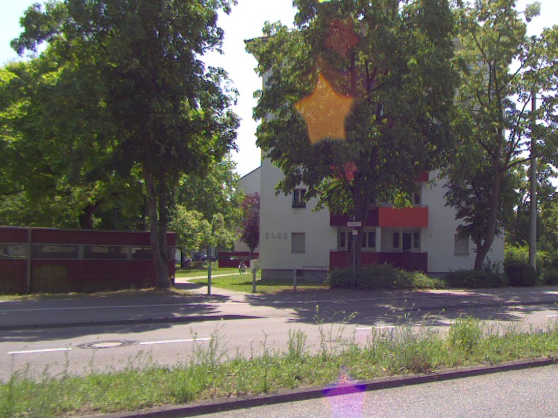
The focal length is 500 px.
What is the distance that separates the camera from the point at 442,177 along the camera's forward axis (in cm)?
2938

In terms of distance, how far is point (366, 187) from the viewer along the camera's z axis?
67.9ft

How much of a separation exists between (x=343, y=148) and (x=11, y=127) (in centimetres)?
1433

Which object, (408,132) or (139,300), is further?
(408,132)

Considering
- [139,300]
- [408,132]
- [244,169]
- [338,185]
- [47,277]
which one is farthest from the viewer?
[244,169]

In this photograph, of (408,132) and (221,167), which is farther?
(221,167)

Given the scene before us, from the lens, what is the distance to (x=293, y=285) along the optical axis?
56.9 feet

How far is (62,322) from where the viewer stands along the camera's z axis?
9.65m

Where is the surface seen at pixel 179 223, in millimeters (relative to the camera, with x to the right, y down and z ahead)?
(-8432, 1257, 45322)

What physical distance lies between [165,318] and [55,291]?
17.9ft

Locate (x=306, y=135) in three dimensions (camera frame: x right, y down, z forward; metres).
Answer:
(1.01, -2.46, 17.87)

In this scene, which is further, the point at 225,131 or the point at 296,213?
the point at 296,213

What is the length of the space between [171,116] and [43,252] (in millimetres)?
6543

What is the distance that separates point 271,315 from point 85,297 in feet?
16.7

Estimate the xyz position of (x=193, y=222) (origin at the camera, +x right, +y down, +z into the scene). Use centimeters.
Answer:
(-779, 130, 4864)

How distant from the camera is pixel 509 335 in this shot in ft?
21.2

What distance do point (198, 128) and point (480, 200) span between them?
13757 mm

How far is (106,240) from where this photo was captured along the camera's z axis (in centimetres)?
1953

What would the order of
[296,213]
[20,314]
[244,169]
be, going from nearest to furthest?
[20,314], [296,213], [244,169]

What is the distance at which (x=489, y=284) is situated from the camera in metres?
19.4

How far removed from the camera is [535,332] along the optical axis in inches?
265

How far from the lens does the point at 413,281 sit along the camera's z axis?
2009cm

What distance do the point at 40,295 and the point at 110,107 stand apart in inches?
228
